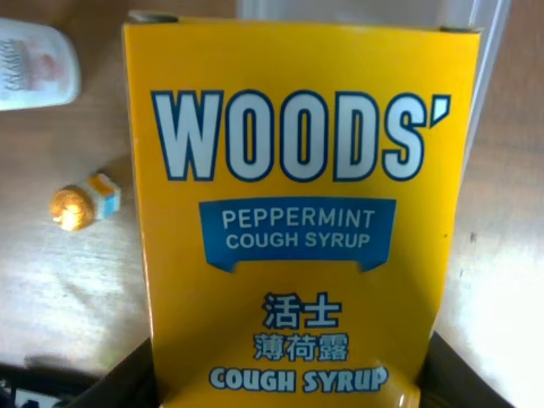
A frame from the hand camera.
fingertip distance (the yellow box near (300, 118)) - 6 centimeters.
